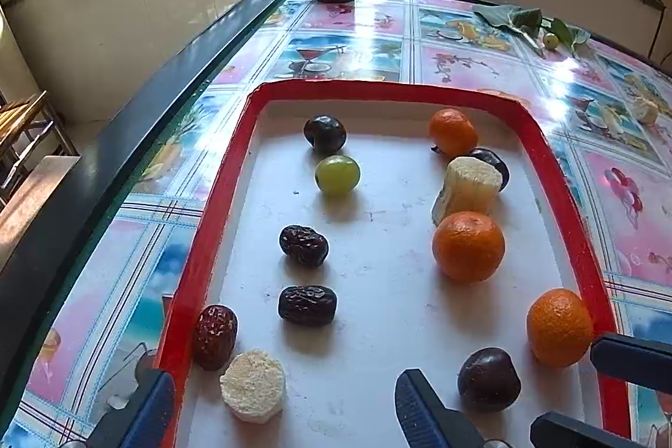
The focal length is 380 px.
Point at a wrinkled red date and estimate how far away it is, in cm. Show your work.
Pixel: (215, 331)
Edges: (209, 370), (220, 305)
Size in pixels = √((220 − 209)² + (370 − 305)²) = 66 px
True size ≈ 2.9 cm
Depth = focal length × true size / size in pixels = 380 × 2.9 / 66 = 16.7 cm
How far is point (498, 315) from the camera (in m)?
0.165
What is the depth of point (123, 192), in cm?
24.8
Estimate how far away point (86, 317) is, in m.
0.194
